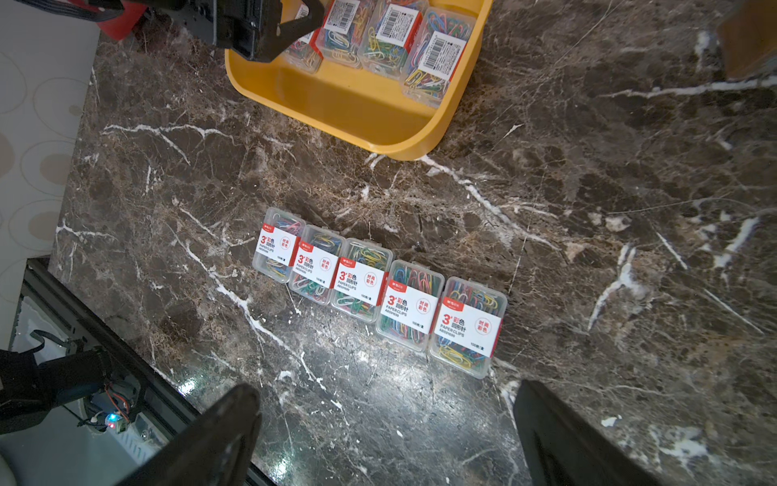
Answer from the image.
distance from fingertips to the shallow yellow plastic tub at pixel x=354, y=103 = 27.9 centimeters
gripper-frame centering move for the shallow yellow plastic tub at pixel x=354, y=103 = left: 3.8 centimeters, then up: 8.1 centimeters
